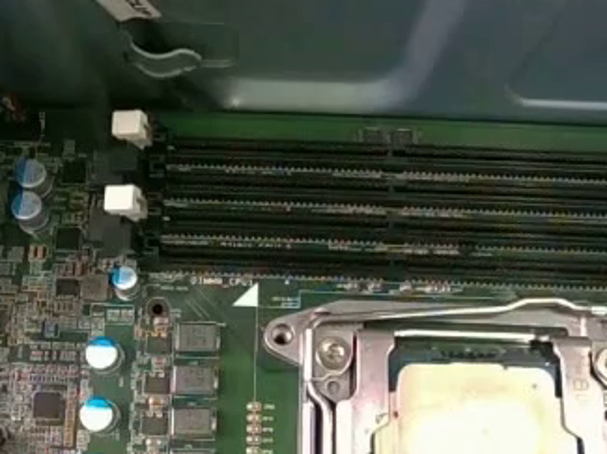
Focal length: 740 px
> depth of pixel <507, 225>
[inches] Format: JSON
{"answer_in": 8}
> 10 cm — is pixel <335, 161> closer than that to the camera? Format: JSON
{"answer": false}
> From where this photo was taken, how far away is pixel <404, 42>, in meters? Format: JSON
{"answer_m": 0.19}
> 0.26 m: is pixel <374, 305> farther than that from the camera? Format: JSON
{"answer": false}
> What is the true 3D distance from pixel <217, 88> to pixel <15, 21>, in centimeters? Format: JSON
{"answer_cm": 6}
